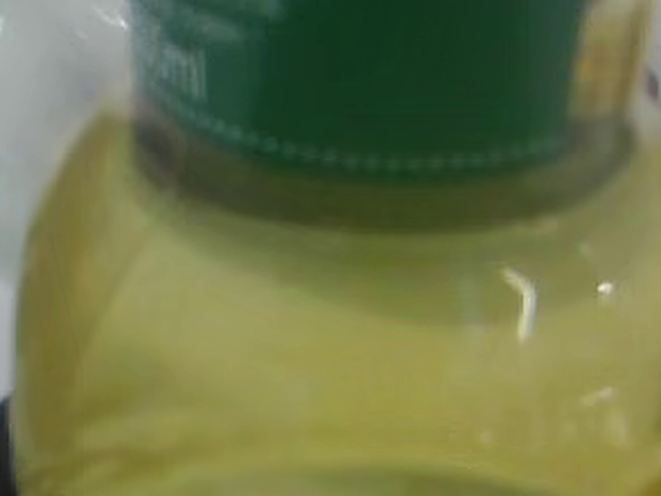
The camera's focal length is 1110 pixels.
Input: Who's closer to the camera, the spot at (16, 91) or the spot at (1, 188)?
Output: the spot at (1, 188)
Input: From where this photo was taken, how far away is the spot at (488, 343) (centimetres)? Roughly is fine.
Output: approx. 24 cm
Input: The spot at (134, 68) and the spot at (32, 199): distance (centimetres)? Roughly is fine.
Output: approx. 8 cm
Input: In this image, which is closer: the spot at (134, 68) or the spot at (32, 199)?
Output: the spot at (32, 199)
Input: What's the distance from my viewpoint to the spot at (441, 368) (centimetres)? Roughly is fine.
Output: approx. 23 cm
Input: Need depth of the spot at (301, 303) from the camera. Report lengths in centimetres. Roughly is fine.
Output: approx. 24 cm
